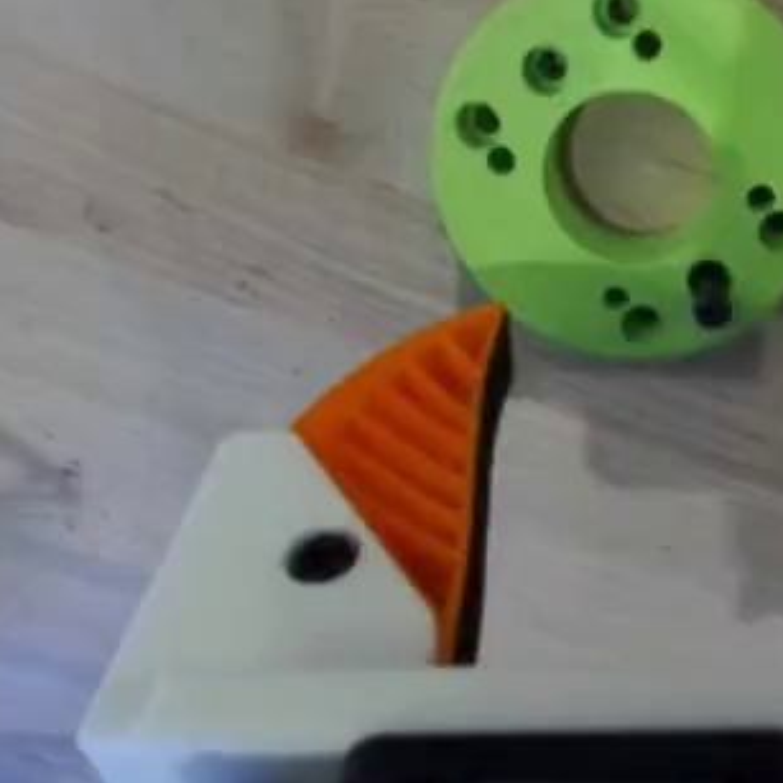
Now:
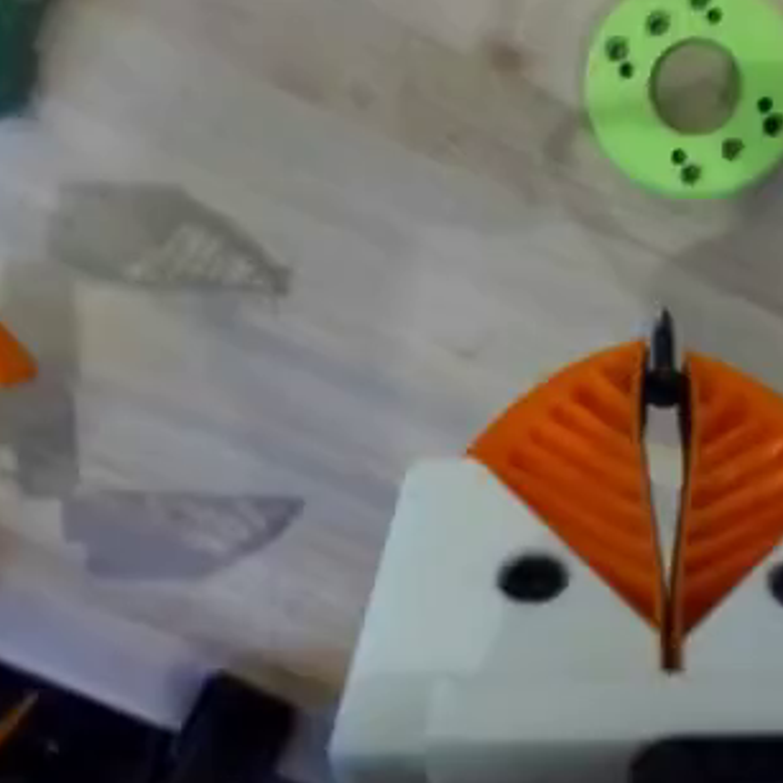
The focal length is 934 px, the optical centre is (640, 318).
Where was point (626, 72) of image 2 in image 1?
[500, 163]
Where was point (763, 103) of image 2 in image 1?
[757, 194]
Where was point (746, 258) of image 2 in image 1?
[756, 425]
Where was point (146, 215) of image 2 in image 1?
out of view
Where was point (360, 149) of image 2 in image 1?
[124, 295]
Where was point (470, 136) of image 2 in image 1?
[284, 265]
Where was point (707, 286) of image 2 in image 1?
[698, 468]
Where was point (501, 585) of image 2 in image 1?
on the gripper
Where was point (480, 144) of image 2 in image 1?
[302, 276]
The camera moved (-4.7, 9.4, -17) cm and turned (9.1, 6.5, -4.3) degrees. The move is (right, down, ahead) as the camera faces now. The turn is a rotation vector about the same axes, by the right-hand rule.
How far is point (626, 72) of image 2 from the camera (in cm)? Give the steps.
In image 1: (500, 163)
Lens distortion: small
Without the rotation = (500, 163) rotated by (-9.1, -6.5, 4.3) degrees = (399, 297)
Disparity in x = 399 - 626 = -227 px
Pixels from centre = 399 - 640 = -241 px
Depth = (focal length · move right - pixels from centre · move ahead) / disparity = (934 · (-4.7) - (-241) · (-17)) / (-227) = (-4389.8 - 4097) / (-227) = -8486.8 / (-227) = 37.4 cm
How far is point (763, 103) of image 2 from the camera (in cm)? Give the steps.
In image 1: (757, 194)
Lens distortion: small
Without the rotation = (757, 194) rotated by (-9.1, -6.5, 4.3) degrees = (653, 348)
Disparity in y = 348 - 103 = 245 px
Pixels from centre = 348 - 318 = 30 px
Depth = (focal length · move down - pixels from centre · move ahead) / disparity = (934 · 9.4 - 30 · (-17)) / 245 = (8779.6 - (-510)) / 245 = 9289.6 / 245 = 37.9 cm
